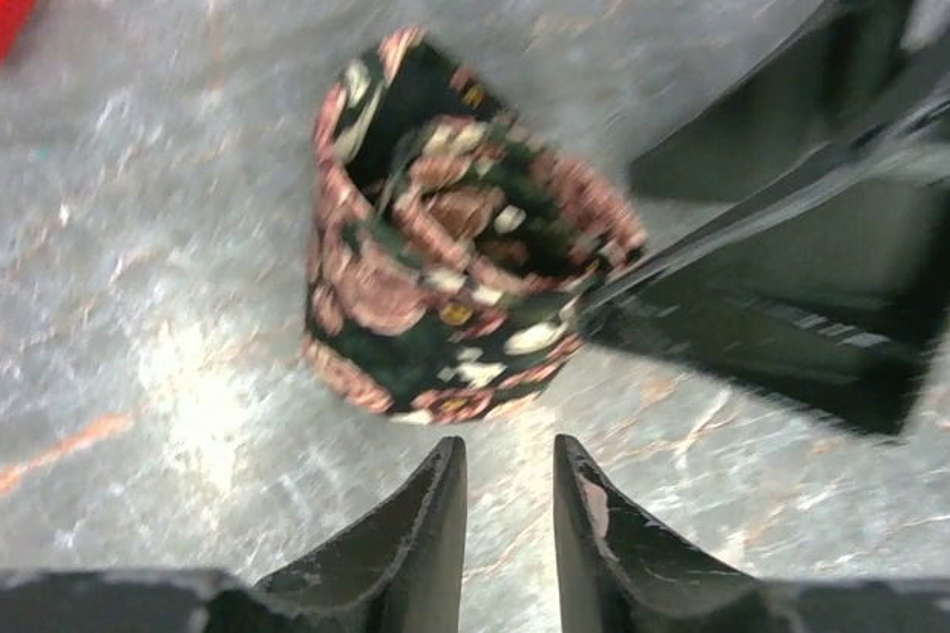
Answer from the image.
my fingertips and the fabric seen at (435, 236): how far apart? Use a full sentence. The separation between the fingertips and the fabric seen at (435, 236) measures 5.3 cm.
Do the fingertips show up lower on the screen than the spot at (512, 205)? Yes.
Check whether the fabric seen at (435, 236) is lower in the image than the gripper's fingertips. No.
